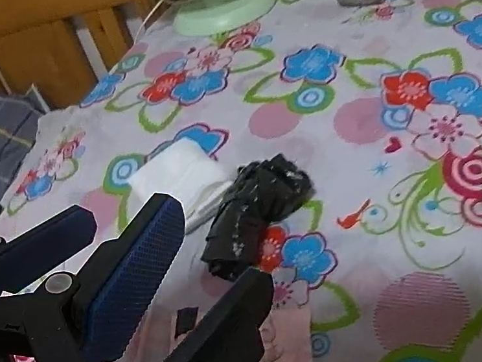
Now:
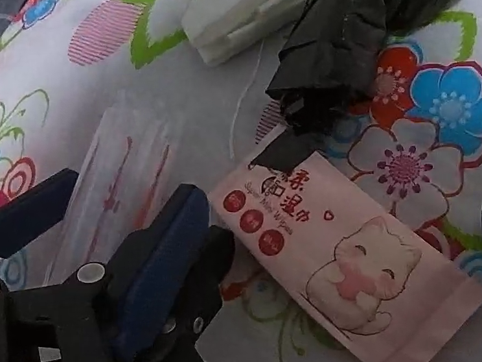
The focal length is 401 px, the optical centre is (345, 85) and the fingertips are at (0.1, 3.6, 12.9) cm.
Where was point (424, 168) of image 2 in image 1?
[288, 292]
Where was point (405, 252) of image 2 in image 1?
[281, 333]
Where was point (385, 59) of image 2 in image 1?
[268, 234]
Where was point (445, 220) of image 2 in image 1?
[300, 317]
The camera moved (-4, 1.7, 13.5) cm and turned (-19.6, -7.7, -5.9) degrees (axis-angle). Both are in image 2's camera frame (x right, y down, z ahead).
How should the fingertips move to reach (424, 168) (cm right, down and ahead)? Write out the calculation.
In image 1: (288, 292)
Lens distortion: too large to triangulate
Estimated depth ~ 13.6 cm
Right of the camera = (x - centre x) * depth / focal length = (424 - 345) * 13.6 / 401 = 2.7 cm
Down from the camera = (y - centre y) * depth / focal length = (168 - 85) * 13.6 / 401 = 2.8 cm
From the fingertips = (right, down, depth) - fingertips = (2.7, 2.8, 13.6) - (0.1, 3.6, 12.9) = (2.6, -0.8, 0.7) cm
Is that point where the fingertips would close? maybe
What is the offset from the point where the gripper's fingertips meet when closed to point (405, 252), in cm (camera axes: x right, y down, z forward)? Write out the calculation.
In image 1: (281, 333)
Lens distortion: too large to triangulate
Estimated depth ~ 11.1 cm
Right of the camera ~ 1.8 cm
Down from the camera ~ 5.0 cm
From the fingertips = (right, down, depth) - fingertips = (1.8, 5.0, 11.1) - (0.1, 3.6, 12.9) = (1.7, 1.4, -1.8) cm
Is that point where the fingertips would close? yes
